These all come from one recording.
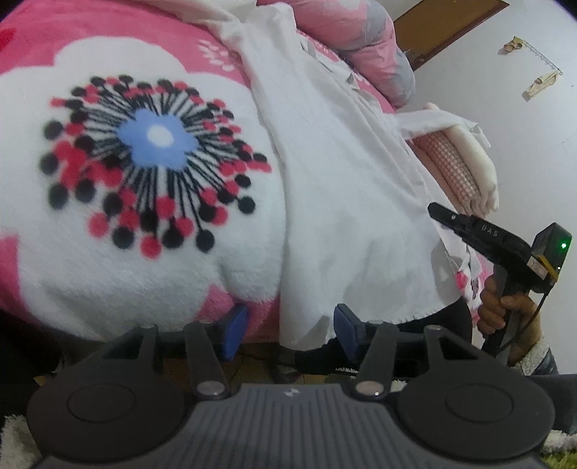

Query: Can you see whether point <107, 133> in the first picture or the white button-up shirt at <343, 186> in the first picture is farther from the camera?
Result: the white button-up shirt at <343, 186> in the first picture
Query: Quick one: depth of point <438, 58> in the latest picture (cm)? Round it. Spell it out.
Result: one hundred forty-eight centimetres
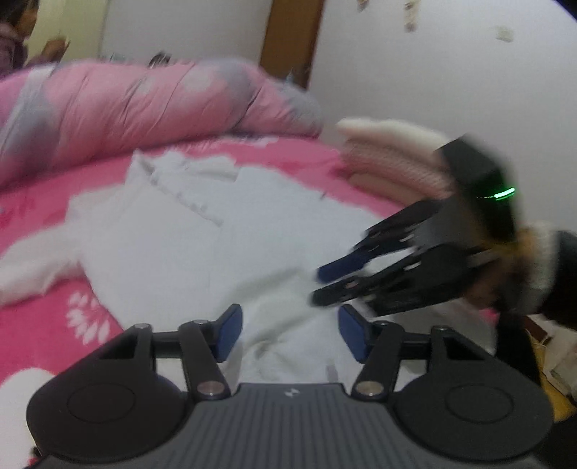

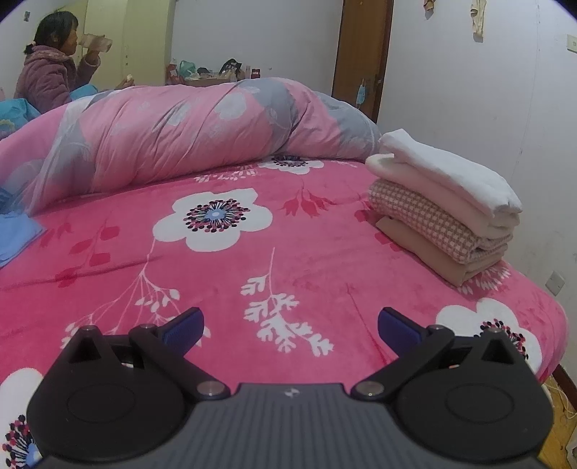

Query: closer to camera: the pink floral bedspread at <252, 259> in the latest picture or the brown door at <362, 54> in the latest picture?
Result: the pink floral bedspread
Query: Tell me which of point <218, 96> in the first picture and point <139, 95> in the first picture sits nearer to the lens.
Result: point <139, 95> in the first picture
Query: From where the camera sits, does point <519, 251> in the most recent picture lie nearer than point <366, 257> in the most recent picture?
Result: no
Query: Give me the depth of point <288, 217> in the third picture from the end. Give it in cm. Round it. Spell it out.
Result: sixteen centimetres
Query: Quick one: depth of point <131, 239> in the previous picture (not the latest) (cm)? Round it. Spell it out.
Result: twenty-eight centimetres
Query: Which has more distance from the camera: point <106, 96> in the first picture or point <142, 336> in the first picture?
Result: point <106, 96> in the first picture
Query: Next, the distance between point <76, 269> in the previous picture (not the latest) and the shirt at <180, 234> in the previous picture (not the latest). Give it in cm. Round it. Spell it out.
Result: thirteen centimetres
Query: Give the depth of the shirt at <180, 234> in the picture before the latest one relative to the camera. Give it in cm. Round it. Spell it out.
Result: thirty-one centimetres
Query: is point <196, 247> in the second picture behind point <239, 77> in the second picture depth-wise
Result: no
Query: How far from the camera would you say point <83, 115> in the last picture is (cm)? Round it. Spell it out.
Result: forty-seven centimetres
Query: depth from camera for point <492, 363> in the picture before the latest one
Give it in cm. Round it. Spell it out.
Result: six centimetres
